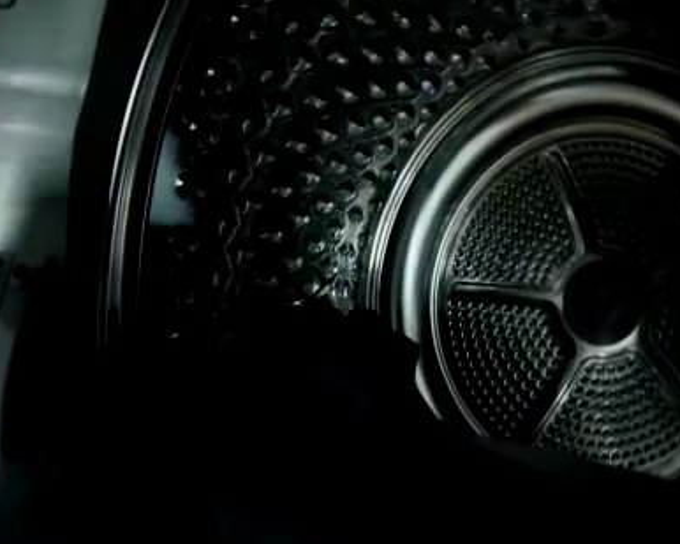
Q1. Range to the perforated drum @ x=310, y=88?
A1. Looks like 236 mm.

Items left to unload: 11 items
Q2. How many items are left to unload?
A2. There are 11 items left to unload.

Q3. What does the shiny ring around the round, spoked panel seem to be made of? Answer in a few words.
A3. Shiny metal

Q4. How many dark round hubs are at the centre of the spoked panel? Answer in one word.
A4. One

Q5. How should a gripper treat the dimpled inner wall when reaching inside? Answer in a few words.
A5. Avoid scraping it

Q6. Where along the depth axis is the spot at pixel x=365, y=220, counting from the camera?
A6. Roughly 363 mm from the viewpoint.

